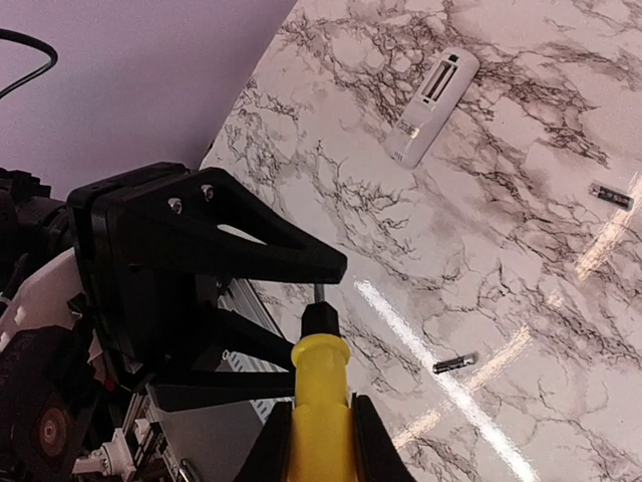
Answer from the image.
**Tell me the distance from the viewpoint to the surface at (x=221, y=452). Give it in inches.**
approx. 20.4 inches

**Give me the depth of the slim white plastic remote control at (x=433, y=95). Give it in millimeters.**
approx. 317 millimeters

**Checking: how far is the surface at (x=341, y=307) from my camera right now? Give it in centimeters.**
approx. 39.1 centimeters

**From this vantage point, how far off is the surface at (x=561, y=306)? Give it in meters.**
approx. 0.236 meters

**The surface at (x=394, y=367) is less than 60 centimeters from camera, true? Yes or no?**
yes

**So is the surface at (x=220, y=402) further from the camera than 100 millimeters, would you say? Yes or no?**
yes

